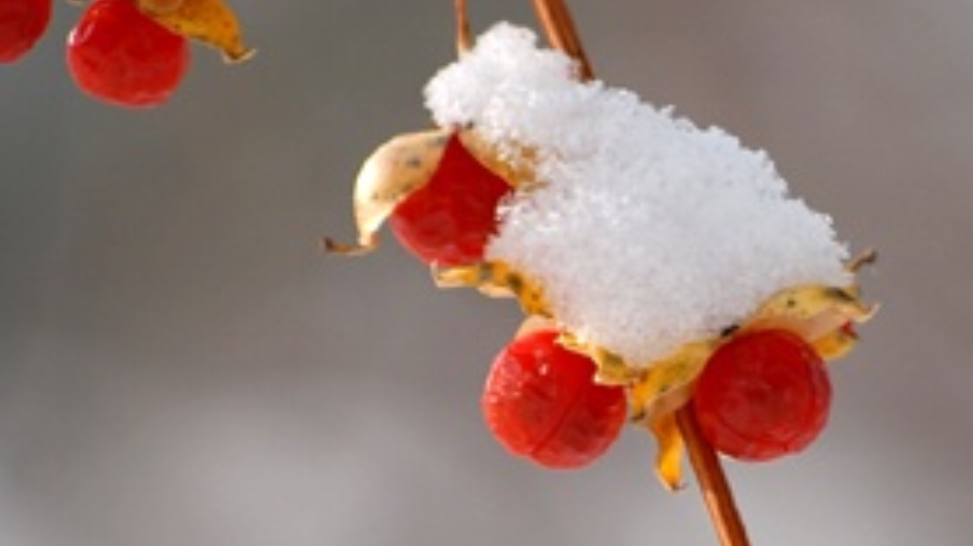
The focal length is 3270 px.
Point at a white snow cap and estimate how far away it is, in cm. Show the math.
Position in the image: (628, 204)
Endpoints: (439, 75), (838, 285)
Size in the image = √((838 − 439)² + (285 − 75)²) = 451 px
Real size ≈ 2.6 cm
Depth = focal length × real size ÷ size in the image = 3270 × 2.6 ÷ 451 = 18.9 cm
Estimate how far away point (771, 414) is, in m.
0.188
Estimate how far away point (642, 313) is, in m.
0.184
